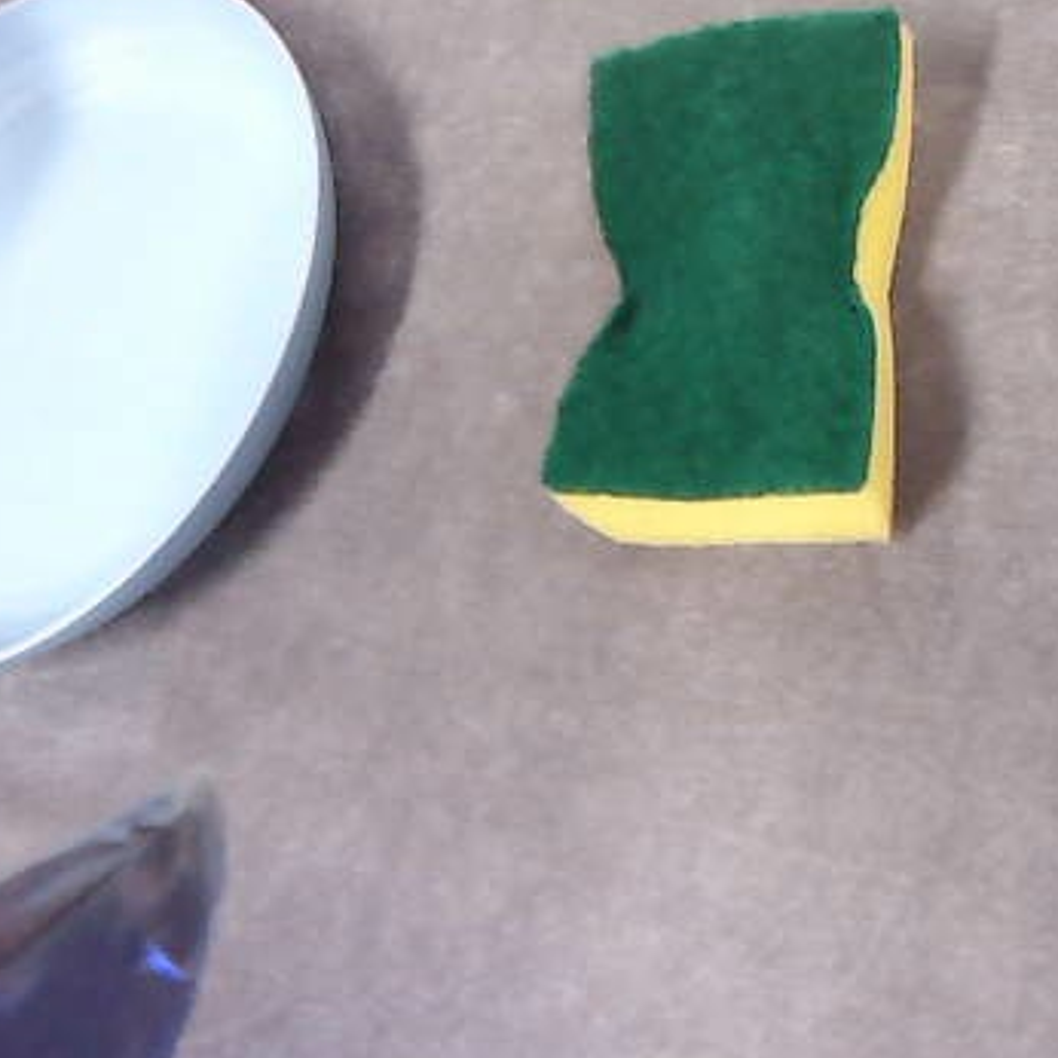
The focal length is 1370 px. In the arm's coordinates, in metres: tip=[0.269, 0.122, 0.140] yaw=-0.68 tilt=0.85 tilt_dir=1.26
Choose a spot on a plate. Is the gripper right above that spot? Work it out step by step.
Plate: at (35, 331)
Spot straight below the gripper: (935, 965)
Error right in the picture ≈ -0.233 m
Error up in the picture ≈ 0.175 m
Picture right, in the arm's axes = (cos(yaw), sin(yaw)) = (cos(-0.68), sin(-0.68)) = (0.778, -0.629)
Picture up, in the arm's axes = (-sin(yaw), cos(yaw)) = (0.629, 0.778)
Move = error right × picture right + error up × picture up = -0.233 × (0.778, -0.629) + 0.175 × (0.629, 0.778) = (-0.071, 0.283) m
Goal = tip + move = (0.269, 0.122) + (-0.071, 0.283) = (0.198, 0.405) m
Distance to move = √((-0.071)² + 0.283²) = 0.292 m
Lined up (within 0.02 m)? 0.292 ≥ 0.02, so no
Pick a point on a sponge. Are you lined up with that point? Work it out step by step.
Sponge: at (729, 408)
Spot straight below the gripper: (935, 965)
Error right in the picture ≈ -0.023 m
Error up in the picture ≈ 0.097 m
Picture right, in the arm's axes = (cos(yaw), sin(yaw)) = (cos(-0.68), sin(-0.68)) = (0.778, -0.629)
Picture up, in the arm's axes = (-sin(yaw), cos(yaw)) = (0.629, 0.778)
Move = error right × picture right + error up × picture up = -0.023 × (0.778, -0.629) + 0.097 × (0.629, 0.778) = (0.043, 0.090) m
Goal = tip + move = (0.269, 0.122) + (0.043, 0.090) = (0.312, 0.212) m
Distance to move = √(0.043² + 0.090²) = 0.100 m
Lined up (within 0.02 m)? 0.100 ≥ 0.02, so no
